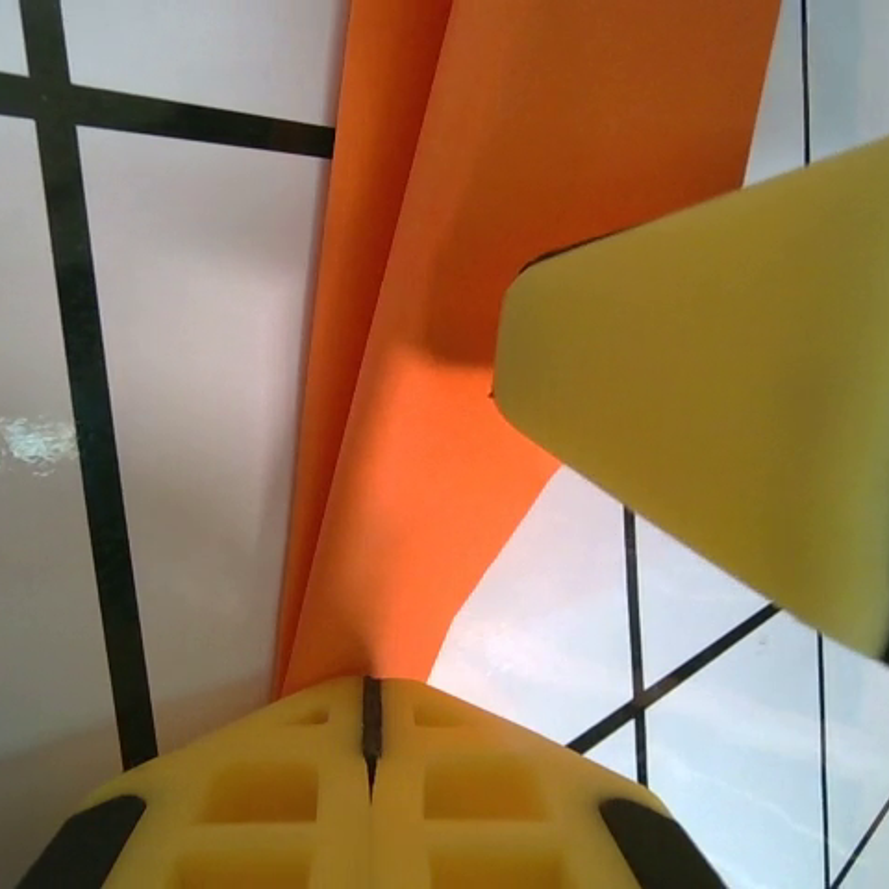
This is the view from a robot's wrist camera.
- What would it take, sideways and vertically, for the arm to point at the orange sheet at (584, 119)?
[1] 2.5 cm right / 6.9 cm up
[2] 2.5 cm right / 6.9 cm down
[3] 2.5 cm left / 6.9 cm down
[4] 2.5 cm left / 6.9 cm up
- [1] 2.5 cm right / 6.9 cm up
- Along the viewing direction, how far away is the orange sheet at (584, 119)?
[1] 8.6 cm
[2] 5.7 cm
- [1] 8.6 cm
